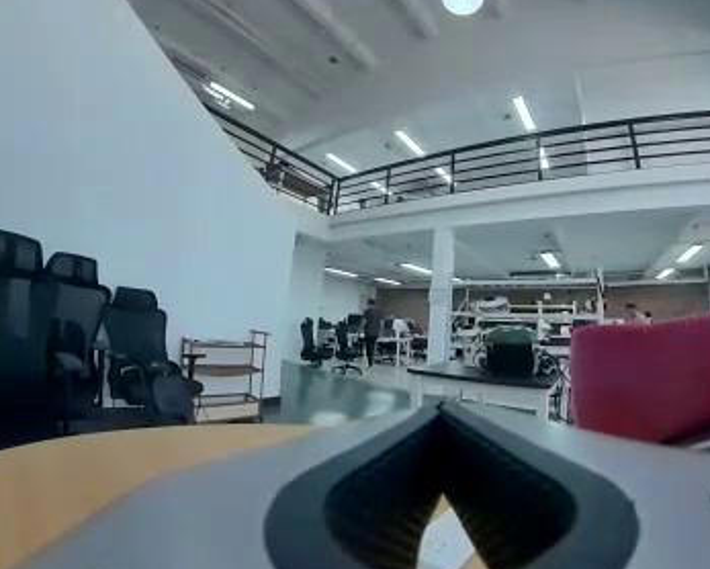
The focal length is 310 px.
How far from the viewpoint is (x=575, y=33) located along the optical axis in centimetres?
301.4

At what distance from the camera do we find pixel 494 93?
4.325m

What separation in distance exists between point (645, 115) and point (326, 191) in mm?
5504

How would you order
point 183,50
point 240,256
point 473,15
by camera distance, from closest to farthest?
point 240,256, point 473,15, point 183,50

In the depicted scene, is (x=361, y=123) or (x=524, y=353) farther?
(x=361, y=123)

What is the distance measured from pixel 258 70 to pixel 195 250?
5.187 metres

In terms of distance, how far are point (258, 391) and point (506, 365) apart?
2.453 meters

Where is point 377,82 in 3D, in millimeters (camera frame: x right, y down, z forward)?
(288, -4132, 5656)

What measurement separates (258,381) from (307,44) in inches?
235.32

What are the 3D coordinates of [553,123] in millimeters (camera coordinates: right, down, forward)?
(3951, -3338, 4968)

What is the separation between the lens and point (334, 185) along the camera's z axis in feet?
19.653

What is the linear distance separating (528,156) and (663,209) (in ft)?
6.506

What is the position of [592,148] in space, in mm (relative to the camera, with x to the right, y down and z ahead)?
(3062, -1806, 3054)

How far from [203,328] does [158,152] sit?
5.004 feet

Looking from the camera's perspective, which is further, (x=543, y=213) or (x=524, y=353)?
(x=543, y=213)

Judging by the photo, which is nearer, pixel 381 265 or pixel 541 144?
pixel 541 144

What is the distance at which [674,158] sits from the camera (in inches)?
89.99

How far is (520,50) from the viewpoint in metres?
3.684

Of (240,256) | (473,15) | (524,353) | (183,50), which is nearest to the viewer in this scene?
(524,353)

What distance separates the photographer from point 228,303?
2.977 metres

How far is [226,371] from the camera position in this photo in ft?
9.098

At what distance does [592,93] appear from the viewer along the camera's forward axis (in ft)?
10.053

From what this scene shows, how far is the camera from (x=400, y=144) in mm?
7080
